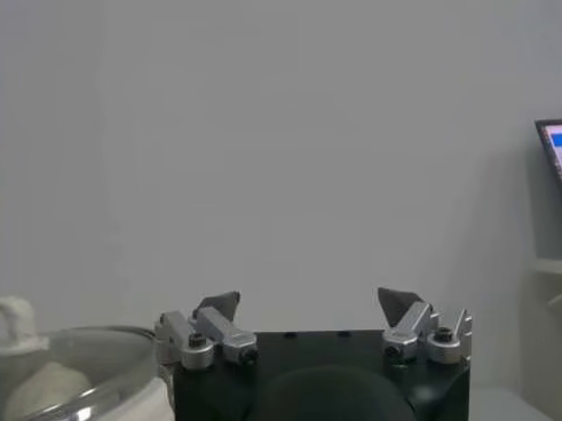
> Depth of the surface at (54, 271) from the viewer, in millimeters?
roughly 649 millimeters
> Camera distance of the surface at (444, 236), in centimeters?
roughly 65.0 centimeters
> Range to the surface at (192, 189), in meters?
roughly 0.649 meters
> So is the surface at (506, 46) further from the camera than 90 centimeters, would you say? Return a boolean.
false
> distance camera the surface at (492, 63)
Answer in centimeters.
roughly 66.9 centimeters
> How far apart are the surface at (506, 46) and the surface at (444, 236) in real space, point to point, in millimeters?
roughly 369 millimeters
